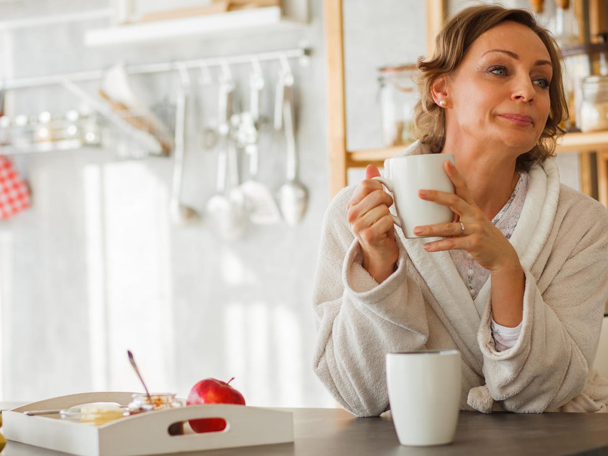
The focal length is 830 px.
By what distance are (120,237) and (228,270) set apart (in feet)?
1.69

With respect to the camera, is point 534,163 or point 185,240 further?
point 185,240

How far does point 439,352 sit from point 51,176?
9.82 feet

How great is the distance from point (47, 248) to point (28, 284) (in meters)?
0.19

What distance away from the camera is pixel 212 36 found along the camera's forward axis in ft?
10.7

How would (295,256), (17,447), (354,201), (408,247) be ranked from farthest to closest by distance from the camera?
(295,256)
(408,247)
(354,201)
(17,447)

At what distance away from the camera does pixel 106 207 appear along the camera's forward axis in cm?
349

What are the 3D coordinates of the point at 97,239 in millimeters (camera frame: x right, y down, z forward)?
(-872, 49, 3517)

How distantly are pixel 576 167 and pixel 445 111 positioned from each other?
0.82 m

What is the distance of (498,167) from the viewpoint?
141 centimetres

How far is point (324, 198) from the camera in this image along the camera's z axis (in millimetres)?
3107

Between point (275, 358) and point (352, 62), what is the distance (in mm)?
1242

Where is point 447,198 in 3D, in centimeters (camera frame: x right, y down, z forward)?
(17, -4, 100)

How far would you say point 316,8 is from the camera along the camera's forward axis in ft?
10.2

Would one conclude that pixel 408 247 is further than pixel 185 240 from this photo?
No

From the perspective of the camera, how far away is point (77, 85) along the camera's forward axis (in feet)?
11.6

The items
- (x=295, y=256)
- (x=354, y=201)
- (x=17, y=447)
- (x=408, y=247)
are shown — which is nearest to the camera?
(x=17, y=447)

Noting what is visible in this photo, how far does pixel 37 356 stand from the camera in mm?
3627

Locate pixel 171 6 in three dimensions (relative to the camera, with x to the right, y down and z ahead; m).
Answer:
(-0.50, -0.83, 3.13)

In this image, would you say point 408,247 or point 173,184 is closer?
point 408,247

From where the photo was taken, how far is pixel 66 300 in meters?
3.58

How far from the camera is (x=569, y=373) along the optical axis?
1.21m

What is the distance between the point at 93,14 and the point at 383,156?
184cm
